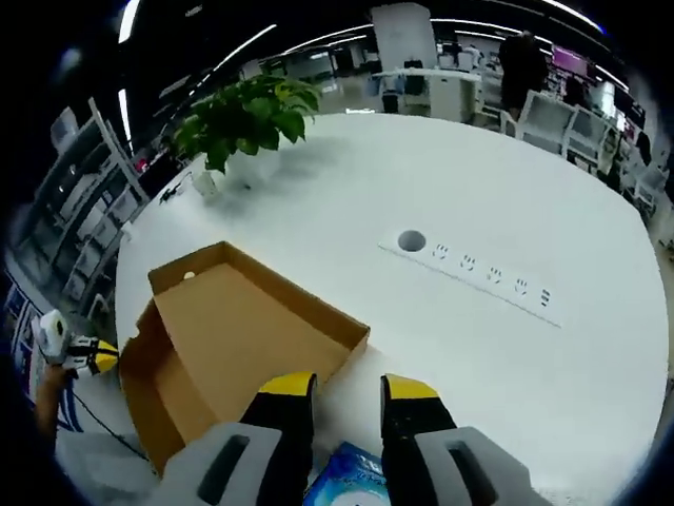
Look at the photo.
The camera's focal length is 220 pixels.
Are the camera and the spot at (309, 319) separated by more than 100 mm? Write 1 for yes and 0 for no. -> 1
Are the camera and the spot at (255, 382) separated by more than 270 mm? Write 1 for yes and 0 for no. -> 0
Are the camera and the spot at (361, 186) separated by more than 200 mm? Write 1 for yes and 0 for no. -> 1
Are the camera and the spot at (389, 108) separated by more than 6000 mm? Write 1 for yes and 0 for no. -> 0
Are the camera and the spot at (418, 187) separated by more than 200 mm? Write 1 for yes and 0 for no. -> 1
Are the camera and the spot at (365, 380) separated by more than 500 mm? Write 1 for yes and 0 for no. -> 0
